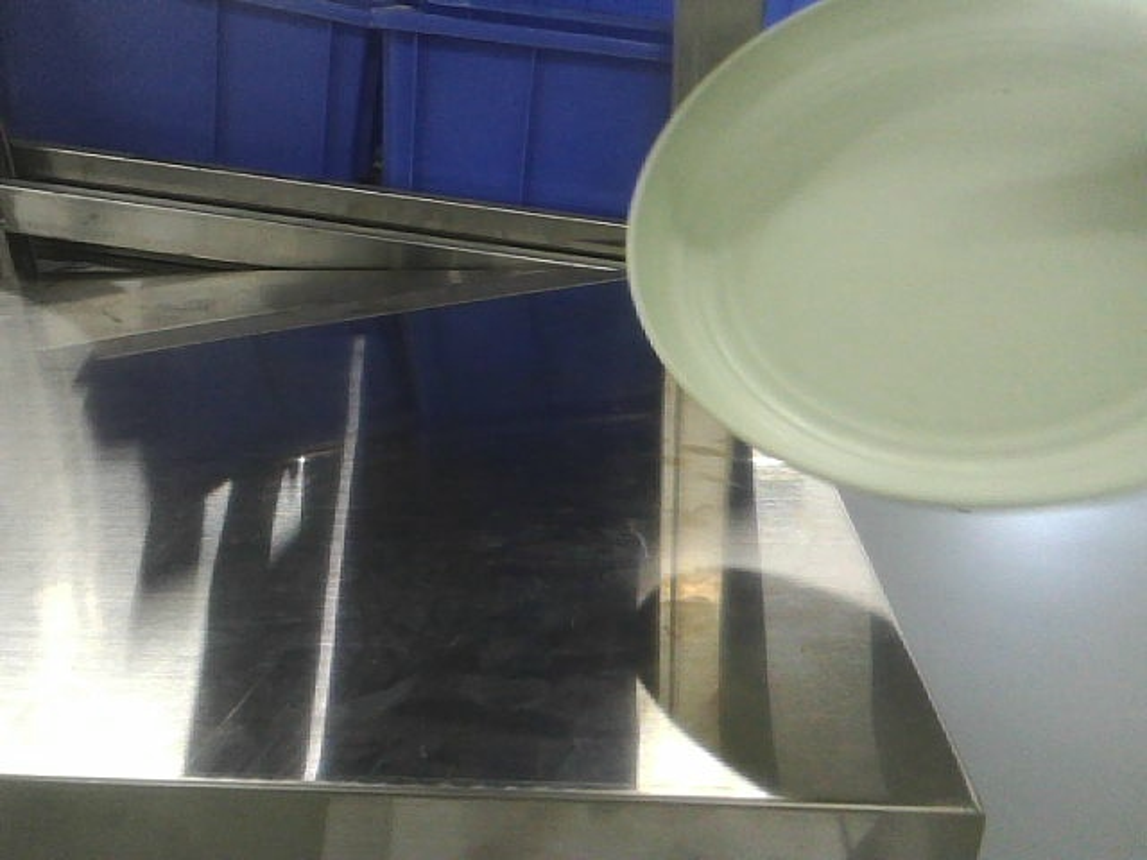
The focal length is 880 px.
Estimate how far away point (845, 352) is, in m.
0.296
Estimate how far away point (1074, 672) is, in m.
1.393
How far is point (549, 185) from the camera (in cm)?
80.0
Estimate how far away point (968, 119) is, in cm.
33.1
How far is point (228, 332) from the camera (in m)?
0.835
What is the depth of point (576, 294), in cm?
80.6
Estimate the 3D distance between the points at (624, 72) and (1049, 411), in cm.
58.7
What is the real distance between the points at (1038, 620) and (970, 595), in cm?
12.1
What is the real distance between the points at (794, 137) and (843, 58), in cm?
4.1
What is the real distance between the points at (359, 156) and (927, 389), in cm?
72.9
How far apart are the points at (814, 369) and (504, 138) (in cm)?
56.5
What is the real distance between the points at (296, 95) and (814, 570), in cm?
72.1
